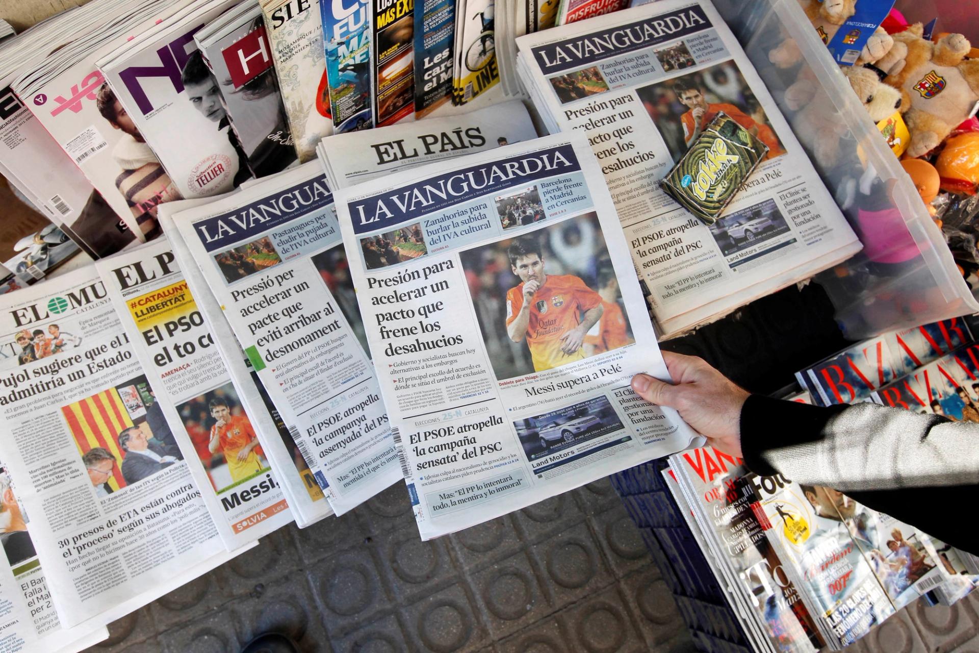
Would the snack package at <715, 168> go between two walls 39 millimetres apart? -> No.
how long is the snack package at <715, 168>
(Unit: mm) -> Around 120 millimetres.
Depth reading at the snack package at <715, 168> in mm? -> Around 849 millimetres.
